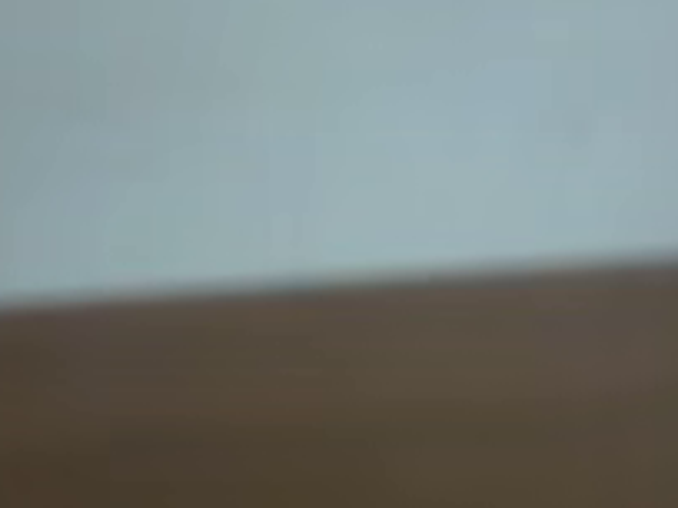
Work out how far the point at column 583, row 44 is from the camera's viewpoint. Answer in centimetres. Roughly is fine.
70 centimeters
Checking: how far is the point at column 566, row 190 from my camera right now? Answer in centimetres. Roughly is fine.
73 centimeters
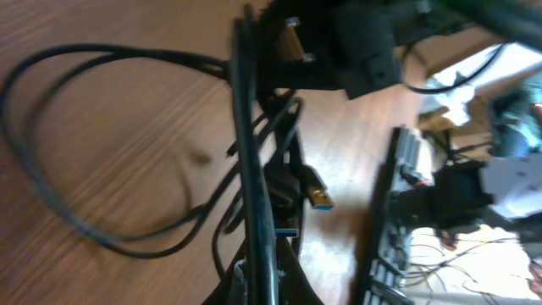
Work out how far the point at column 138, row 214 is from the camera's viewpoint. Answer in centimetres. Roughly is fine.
27 centimeters
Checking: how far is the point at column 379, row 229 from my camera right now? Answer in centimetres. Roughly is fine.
44 centimeters
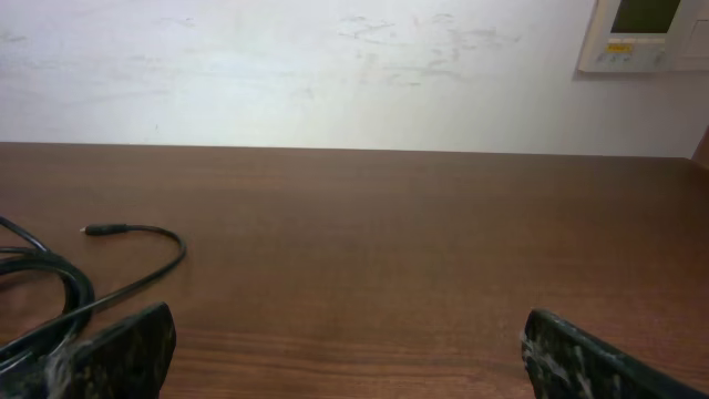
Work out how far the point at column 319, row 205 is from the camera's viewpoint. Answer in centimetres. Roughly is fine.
47 centimeters
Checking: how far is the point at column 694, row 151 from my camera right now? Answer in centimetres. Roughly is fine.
61 centimeters
